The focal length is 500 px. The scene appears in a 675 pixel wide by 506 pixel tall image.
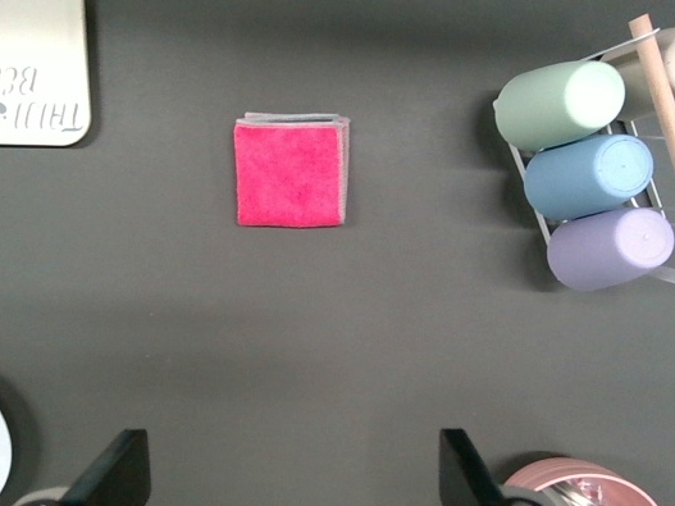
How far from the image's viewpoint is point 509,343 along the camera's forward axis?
601 millimetres

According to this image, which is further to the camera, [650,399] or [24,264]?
[650,399]

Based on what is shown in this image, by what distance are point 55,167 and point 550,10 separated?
578 mm

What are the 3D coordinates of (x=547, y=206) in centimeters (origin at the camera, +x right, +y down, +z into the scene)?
(20.7, -4.5, 49.9)

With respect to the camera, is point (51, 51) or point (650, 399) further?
point (650, 399)

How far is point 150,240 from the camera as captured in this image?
0.575m

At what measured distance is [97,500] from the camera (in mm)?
115

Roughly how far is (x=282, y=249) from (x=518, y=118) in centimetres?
28.4

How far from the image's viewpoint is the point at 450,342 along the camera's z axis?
23.60 inches

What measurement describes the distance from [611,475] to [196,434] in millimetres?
485

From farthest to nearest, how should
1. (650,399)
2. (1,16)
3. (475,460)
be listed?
(650,399) > (1,16) > (475,460)

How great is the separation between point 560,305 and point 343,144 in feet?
1.046

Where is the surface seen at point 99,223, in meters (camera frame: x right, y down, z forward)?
(-0.280, -0.035, 0.571)

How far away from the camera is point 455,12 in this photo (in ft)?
1.795

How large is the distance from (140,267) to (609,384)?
587 mm

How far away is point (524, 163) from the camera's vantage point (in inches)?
22.35

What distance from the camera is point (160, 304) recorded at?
586mm

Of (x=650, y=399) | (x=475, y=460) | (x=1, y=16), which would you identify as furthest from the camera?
(x=650, y=399)

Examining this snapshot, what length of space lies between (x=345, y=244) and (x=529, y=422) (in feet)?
1.052

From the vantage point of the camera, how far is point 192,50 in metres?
0.547

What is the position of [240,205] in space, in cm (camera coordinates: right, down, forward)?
(-11.0, -5.3, 55.8)

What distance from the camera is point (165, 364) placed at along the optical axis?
597 millimetres

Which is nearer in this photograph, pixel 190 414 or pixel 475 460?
pixel 475 460
